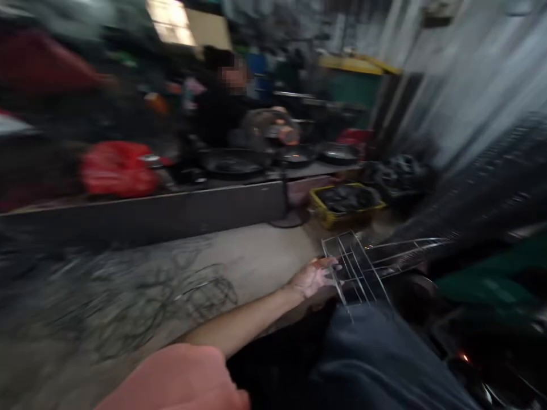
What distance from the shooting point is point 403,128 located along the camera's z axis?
1298 mm

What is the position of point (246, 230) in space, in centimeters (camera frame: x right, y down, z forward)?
(-16.6, 23.6, 133.0)

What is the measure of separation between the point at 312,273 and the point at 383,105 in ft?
6.420

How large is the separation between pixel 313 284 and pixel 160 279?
103.5cm

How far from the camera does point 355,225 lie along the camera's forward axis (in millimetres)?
1204

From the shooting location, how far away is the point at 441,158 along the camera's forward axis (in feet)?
3.679

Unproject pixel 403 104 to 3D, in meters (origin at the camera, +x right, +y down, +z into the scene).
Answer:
(1.058, -1.109, 1.286)

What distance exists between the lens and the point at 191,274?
1.143m

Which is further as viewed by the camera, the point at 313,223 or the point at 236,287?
the point at 313,223

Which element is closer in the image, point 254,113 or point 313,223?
point 254,113

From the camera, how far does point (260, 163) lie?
1.255 m

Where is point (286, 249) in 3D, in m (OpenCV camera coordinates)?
(0.097, 0.394, 1.222)

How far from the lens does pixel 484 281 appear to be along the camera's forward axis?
52.9 centimetres

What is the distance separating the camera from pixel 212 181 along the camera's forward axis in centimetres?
113.3

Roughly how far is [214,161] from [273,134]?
549 millimetres

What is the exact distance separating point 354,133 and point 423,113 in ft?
1.857

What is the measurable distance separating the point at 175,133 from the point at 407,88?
191.1 cm

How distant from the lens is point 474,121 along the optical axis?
0.875 m

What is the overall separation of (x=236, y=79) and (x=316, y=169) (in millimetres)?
973

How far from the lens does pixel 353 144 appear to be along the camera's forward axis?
5.102ft
